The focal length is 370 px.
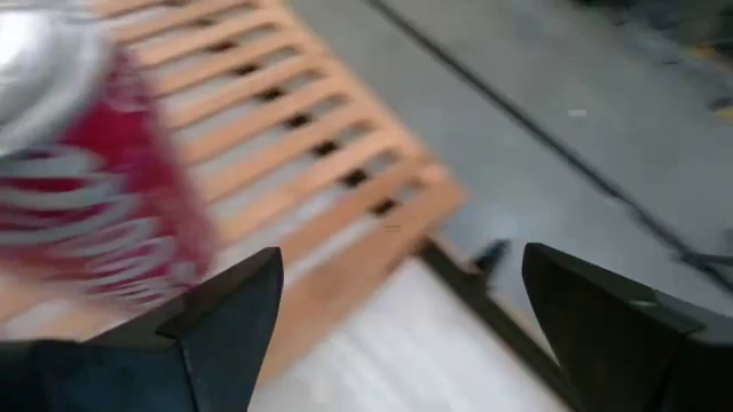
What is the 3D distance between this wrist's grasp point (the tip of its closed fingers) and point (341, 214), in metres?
0.11

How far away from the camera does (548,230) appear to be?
1441mm

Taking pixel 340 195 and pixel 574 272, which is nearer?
pixel 574 272

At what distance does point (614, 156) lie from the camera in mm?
1695

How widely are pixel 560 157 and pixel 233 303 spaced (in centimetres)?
180.5

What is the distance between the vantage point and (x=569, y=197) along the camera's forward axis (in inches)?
60.50

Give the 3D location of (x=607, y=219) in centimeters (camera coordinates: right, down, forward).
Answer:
(98.9, 5.2, 152.0)

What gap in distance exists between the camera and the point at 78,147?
0.08 metres

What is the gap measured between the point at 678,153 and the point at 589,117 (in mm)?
461

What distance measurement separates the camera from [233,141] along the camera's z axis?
22.7 centimetres

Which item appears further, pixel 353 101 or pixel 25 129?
pixel 353 101

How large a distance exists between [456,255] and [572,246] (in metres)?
1.25

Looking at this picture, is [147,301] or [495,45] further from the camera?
[495,45]

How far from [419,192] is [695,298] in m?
1.74

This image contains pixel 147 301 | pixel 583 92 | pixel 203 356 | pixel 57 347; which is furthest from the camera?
pixel 583 92

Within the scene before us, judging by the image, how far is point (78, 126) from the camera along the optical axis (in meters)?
0.08

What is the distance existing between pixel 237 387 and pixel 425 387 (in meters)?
0.30

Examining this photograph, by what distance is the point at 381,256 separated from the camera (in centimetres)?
21.2

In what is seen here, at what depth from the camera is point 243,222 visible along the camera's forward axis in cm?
20.7

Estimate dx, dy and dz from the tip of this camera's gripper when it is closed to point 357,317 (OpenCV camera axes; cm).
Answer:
(-1.8, 8.8, 25.0)

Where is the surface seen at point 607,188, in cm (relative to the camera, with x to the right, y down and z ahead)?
(103.9, -7.8, 159.7)

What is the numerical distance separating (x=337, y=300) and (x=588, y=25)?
256.7cm

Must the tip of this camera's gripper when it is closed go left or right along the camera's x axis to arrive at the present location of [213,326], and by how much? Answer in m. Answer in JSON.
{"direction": "left", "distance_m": 0.040}

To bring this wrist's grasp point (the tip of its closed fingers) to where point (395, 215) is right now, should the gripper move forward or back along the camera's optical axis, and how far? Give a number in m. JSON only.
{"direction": "forward", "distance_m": 0.117}

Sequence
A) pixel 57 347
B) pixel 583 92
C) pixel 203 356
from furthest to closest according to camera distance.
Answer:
pixel 583 92 → pixel 203 356 → pixel 57 347

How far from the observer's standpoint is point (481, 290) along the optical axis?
0.36m

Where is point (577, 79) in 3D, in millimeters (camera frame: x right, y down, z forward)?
(1085, -649, 1900)
